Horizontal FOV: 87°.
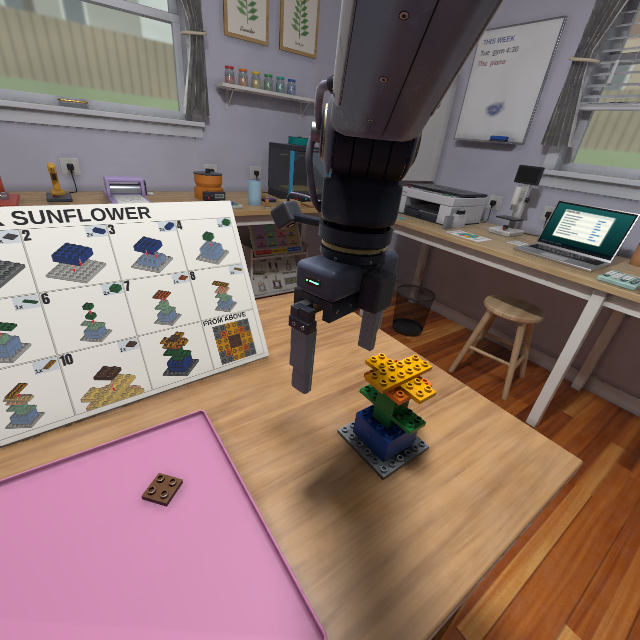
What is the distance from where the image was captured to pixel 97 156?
185.2 cm

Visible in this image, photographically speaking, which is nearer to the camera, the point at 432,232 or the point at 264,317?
the point at 264,317

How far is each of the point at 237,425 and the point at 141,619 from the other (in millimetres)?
233

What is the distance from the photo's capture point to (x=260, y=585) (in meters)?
0.32

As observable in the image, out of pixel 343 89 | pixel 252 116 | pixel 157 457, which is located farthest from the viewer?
pixel 252 116

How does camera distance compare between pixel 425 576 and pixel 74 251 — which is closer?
pixel 425 576

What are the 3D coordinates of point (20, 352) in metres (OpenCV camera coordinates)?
(-0.393, 0.043, 0.442)

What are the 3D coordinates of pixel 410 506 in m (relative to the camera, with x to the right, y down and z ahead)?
(0.110, 0.227, 0.411)

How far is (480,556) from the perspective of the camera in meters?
0.37

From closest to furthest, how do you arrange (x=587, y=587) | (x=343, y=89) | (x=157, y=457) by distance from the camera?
(x=343, y=89)
(x=157, y=457)
(x=587, y=587)

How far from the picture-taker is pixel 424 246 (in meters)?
2.58

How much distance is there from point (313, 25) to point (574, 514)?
2953mm

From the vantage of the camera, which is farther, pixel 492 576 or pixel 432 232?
pixel 432 232

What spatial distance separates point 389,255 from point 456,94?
2493 mm

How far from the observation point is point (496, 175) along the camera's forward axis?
2.12 meters

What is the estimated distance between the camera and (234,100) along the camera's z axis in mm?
2120

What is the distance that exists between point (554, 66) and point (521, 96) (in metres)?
0.18

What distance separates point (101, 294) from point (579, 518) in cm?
166.1

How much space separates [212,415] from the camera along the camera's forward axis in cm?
51.0

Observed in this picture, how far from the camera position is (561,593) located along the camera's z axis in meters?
1.01

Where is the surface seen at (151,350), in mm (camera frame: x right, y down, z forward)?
(-266, 48, 533)

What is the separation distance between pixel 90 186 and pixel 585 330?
8.383 feet

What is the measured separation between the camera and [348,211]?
0.922ft
